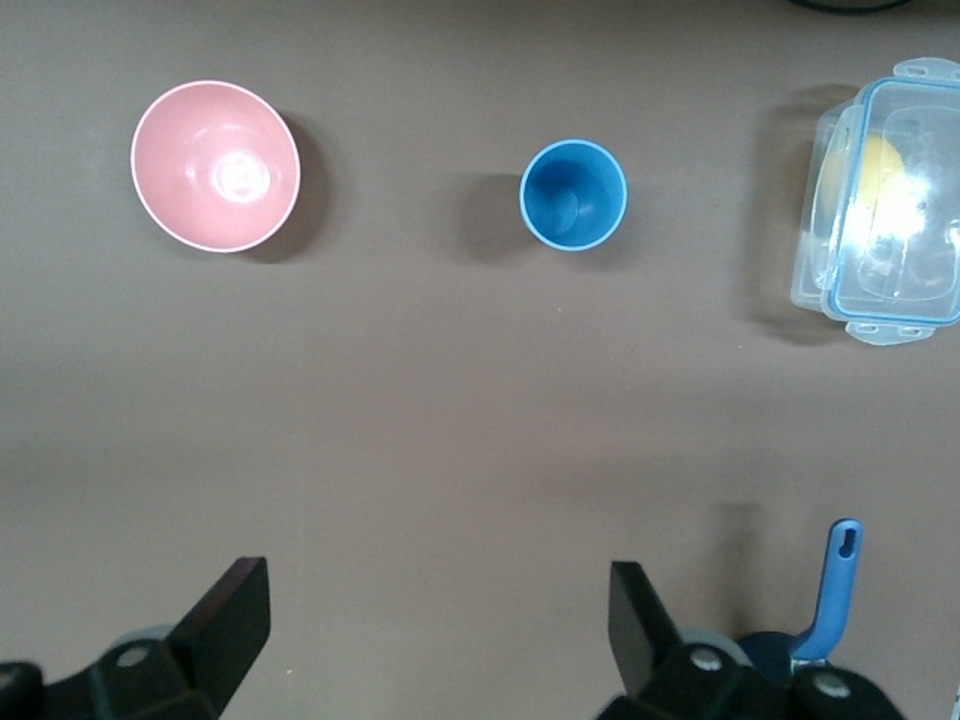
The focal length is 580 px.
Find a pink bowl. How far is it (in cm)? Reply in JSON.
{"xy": [215, 164], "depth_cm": 51.7}
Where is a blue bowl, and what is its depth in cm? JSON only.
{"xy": [575, 183], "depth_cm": 52.7}
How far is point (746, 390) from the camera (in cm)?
59.2
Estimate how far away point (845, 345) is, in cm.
59.1
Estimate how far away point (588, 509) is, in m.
0.603
